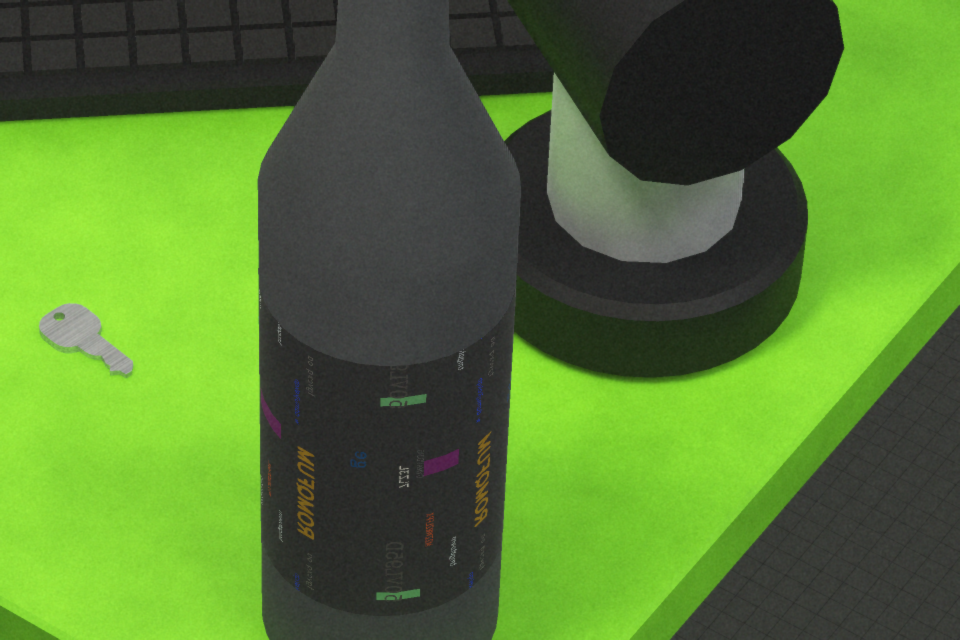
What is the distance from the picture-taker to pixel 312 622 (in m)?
1.242

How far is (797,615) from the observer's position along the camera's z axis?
8.034 feet

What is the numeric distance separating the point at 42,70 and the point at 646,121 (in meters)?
0.265

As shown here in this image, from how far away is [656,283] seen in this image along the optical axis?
1.345 metres

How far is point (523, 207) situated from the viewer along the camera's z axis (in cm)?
136.9

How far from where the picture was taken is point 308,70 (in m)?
1.447

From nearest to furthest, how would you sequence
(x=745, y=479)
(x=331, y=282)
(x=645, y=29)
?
1. (x=331, y=282)
2. (x=645, y=29)
3. (x=745, y=479)

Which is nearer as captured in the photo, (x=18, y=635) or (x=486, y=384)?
(x=486, y=384)

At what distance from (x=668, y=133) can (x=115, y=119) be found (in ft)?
0.819

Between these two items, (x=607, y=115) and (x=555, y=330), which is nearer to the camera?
(x=607, y=115)

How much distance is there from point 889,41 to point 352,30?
1.425 ft

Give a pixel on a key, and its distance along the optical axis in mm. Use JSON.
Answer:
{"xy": [82, 337], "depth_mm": 1363}

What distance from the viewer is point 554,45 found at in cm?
129.0

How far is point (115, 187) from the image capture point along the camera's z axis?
1.420 metres

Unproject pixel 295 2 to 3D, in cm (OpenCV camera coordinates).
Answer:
(-6.8, -11.6, 146.9)

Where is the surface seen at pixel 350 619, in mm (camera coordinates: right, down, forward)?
(-40, 92, 1233)

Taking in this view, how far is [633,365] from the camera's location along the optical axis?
135.3cm

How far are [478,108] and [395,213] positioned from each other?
0.040 m
